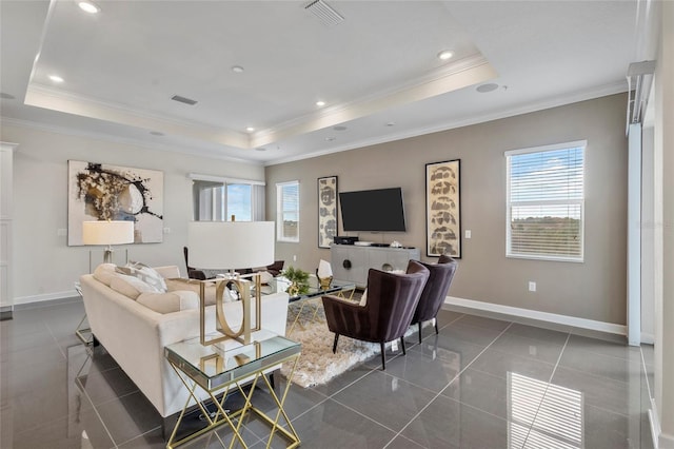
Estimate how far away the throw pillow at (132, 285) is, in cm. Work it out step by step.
Edge pixels: (110, 281), (161, 293)
Real size ≈ 40.5 cm
Size in pixels = √((161 - 110)² + (293 - 281)²) = 52 px
Focal length ≈ 320 px
Depth = focal length · real size / size in pixels = 320 · 40.5 / 52 = 249.2 cm
